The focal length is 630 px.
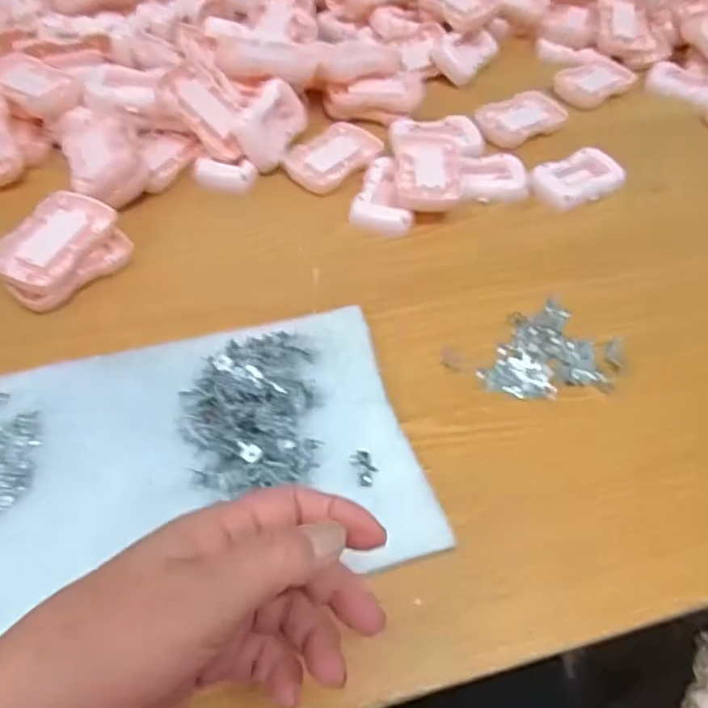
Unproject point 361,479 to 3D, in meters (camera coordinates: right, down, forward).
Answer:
(0.005, 0.075, 0.374)

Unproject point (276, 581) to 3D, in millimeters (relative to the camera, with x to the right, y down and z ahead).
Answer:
(-28, 82, 225)

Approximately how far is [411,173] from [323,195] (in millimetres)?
78

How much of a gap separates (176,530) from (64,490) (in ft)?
0.525

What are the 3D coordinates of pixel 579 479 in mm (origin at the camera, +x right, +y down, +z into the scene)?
(144, 80, 400)

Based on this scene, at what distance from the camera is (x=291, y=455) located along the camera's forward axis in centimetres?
37.7

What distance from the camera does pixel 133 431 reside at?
0.389 metres

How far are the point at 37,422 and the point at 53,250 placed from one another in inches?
5.33

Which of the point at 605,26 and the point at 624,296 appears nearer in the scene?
the point at 624,296

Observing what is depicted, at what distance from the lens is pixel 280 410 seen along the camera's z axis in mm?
392

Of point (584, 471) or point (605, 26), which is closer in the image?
point (584, 471)

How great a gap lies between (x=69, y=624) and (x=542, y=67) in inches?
27.92

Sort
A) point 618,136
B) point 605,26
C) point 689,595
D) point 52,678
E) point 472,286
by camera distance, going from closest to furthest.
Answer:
point 52,678 → point 689,595 → point 472,286 → point 618,136 → point 605,26

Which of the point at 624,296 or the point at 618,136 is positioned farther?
the point at 618,136

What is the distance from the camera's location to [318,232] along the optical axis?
0.521 m

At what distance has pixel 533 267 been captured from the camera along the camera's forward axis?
507 millimetres

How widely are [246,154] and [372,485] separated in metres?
0.326

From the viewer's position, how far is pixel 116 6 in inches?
25.12

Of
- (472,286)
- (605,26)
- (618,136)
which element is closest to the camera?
(472,286)

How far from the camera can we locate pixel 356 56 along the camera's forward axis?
0.616m

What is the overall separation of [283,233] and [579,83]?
15.34 inches

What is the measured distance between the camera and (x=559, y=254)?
1.687ft

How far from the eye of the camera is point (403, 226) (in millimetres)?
517
